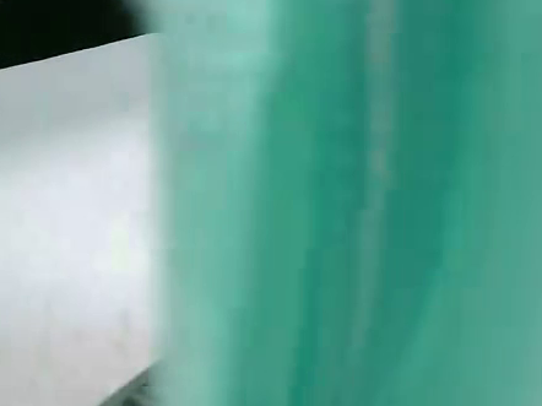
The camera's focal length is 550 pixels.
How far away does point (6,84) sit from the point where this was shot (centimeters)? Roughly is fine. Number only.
41
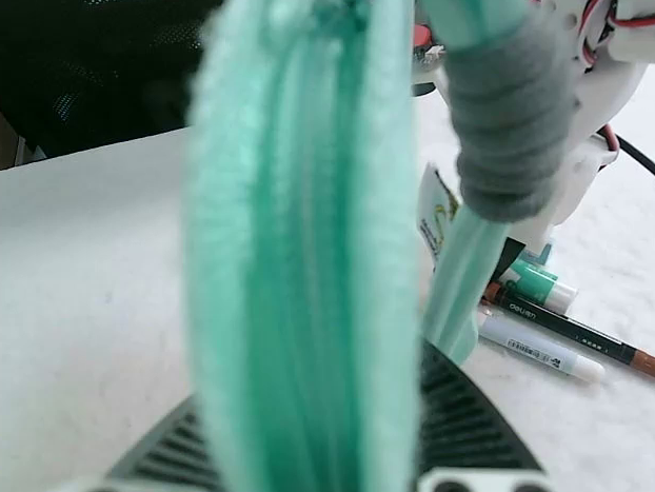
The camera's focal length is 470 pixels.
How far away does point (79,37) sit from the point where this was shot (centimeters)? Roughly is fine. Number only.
44
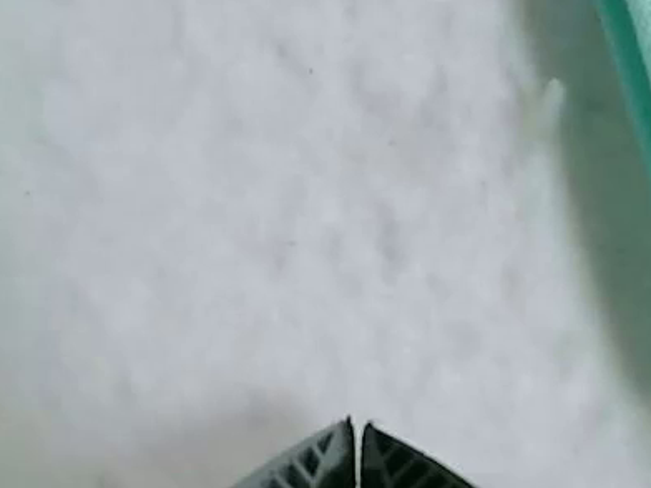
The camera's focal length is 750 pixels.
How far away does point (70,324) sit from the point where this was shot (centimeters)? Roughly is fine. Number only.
19
